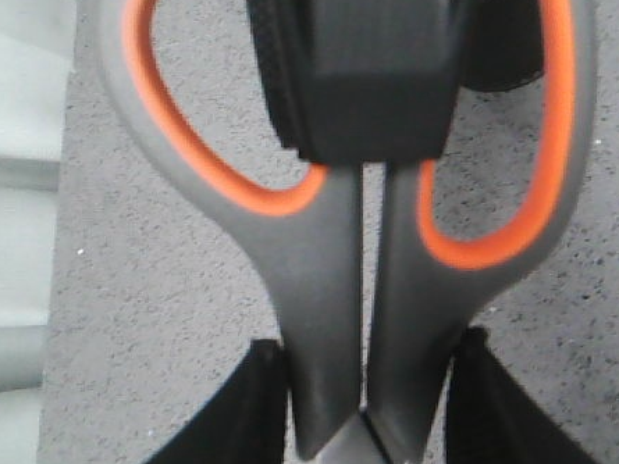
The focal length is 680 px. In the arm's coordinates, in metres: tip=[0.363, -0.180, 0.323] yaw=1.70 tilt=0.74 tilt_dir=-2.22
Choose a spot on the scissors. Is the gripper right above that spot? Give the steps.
Scissors: at (298, 232)
Where the gripper would land: (370, 392)
Error right in the image ≈ 0.003 m
Error up in the image ≈ 0.025 m
Image right, in the arm's axes = (cos(yaw), sin(yaw)) = (cos(1.70), sin(1.70)) = (-0.129, 0.992)
Image up, in the arm's axes = (-sin(yaw), cos(yaw)) = (-0.992, -0.129)
Move = error right × image right + error up × image up = 0.003 × (-0.129, 0.992) + 0.025 × (-0.992, -0.129) = (-0.025, 0.000) m
Target = tip + move = (0.363, -0.180) + (-0.025, 0.000) = (0.338, -0.180) m
Length of the move = √((-0.025)² + 0.000²) = 0.025 m
Lined up (within 0.02 m)? 0.025 ≥ 0.02, so no
